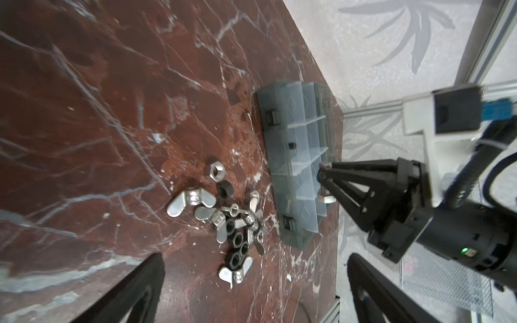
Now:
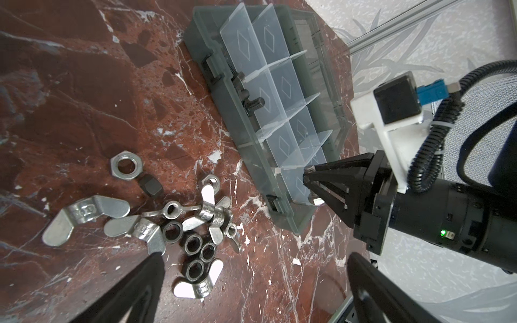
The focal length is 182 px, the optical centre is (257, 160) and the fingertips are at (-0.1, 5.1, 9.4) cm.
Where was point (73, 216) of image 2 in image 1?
[188, 198]
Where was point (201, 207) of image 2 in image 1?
[248, 213]
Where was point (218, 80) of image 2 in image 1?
[275, 125]
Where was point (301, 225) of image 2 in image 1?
[304, 244]
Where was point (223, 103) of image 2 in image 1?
[272, 141]
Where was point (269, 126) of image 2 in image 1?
[295, 164]
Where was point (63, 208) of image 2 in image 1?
[182, 191]
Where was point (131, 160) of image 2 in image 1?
[217, 168]
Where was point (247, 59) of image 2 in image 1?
[291, 114]
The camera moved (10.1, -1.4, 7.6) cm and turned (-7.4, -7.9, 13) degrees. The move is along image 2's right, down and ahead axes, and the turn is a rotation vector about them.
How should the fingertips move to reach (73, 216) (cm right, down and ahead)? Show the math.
Match in image 1: (188, 198)
Lens distortion: small
Corrected for the turn = (188, 198) rotated by (7.4, 7.9, -13) degrees = (223, 184)
Parallax in x = 223 − 73 = 150 px
Pixels from centre = 223 − 257 = -34 px
Depth = (focal length × move right − pixels from centre × move ahead) ÷ parallax = (182 × 10.1 − (-34) × 7.6) ÷ 150 = (1838.2 − (-258.4)) ÷ 150 = 2096.6 ÷ 150 = 14.0 cm
Right of the camera ≈ -14.2 cm
Down from the camera ≈ 4.0 cm
From the fingertips = (right, down, depth) − fingertips = (-14.2, 4.0, 14.0) − (-0.1, 5.1, 9.4) = (-14.1, -1.1, 4.6) cm
Is that point where the fingertips would close? no
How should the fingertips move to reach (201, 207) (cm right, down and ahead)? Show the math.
Match in image 1: (248, 213)
Lens distortion: small
Corrected for the turn = (248, 213) rotated by (7.4, 7.9, -13) degrees = (282, 187)
Parallax in x = 282 − 201 = 81 px
Pixels from centre = 282 − 257 = 25 px
Depth = (focal length × move right − pixels from centre × move ahead) ÷ parallax = (182 × 10.1 − 25 × 7.6) ÷ 81 = (1838.2 − 190) ÷ 81 = 1648.2 ÷ 81 = 20.3 cm
Right of the camera ≈ -6.3 cm
Down from the camera ≈ 5.0 cm
From the fingertips = (right, down, depth) − fingertips = (-6.3, 5.0, 20.3) − (-0.1, 5.1, 9.4) = (-6.2, -0.1, 10.9) cm
Is that point where the fingertips would close? no
